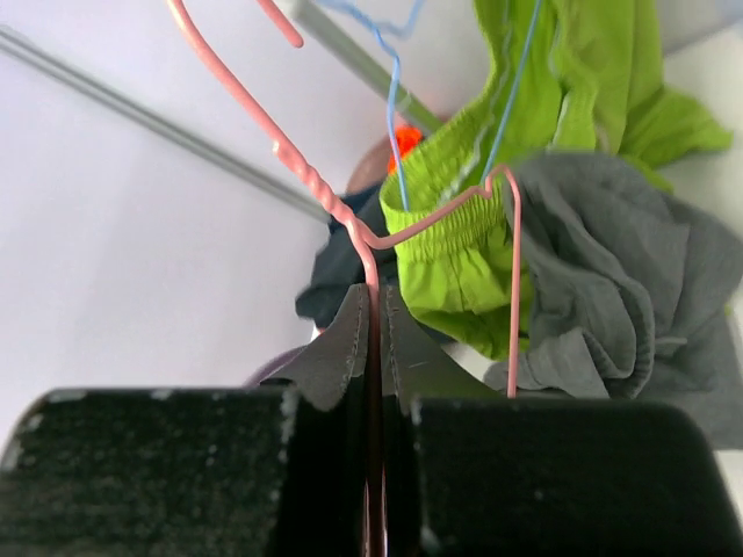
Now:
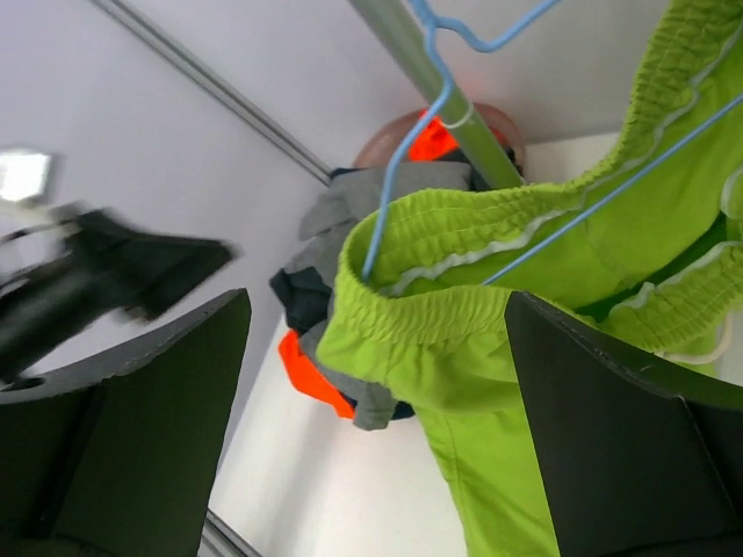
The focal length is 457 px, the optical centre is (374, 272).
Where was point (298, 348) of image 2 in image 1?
hidden
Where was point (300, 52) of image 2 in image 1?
[285, 113]
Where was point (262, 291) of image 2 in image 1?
[290, 322]
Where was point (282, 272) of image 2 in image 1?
[308, 289]
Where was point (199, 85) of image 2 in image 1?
[209, 160]
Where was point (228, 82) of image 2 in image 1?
[232, 152]
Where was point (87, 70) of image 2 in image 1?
[122, 167]
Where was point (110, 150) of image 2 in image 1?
[148, 225]
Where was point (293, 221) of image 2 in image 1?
[303, 258]
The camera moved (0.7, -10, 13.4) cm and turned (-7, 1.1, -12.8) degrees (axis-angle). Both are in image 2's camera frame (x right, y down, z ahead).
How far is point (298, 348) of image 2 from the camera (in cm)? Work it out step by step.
In image 1: hidden, so can't triangulate
Depth by eye ≈ 65.6 cm
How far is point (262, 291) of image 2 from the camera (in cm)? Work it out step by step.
In image 1: (290, 322)
Lens distortion: small
Without the rotation = (290, 322) rotated by (7, -1.1, 12.8) degrees = (278, 246)
Parallax in y = 246 - 291 = -45 px
Pixels from centre = 246 - 272 = -26 px
Depth = (focal length × move down - pixels from centre × move ahead) / parallax = (457 × (-10) - (-26) × 13.4) / (-45) = (-4570 - (-348.4)) / (-45) = -4221.6 / (-45) = 93.8 cm
